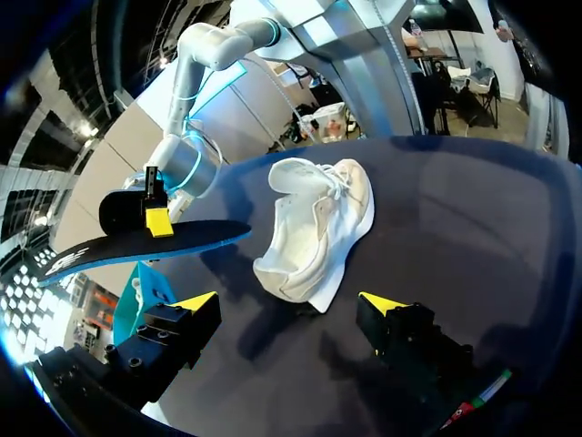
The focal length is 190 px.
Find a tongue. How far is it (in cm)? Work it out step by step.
Position in the image: (292, 175)
Edge pixels: (269, 175), (326, 175)
Apparent span = 326 − 269 = 57 px
Physical span ≈ 7.6 cm
Depth = focal length × physical span / apparent span = 190 × 7.6 / 57 = 25.3 cm
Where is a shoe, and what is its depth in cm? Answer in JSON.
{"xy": [324, 214], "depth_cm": 24.1}
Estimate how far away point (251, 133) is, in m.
2.29
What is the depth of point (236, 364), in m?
0.28
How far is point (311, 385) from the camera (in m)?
0.20
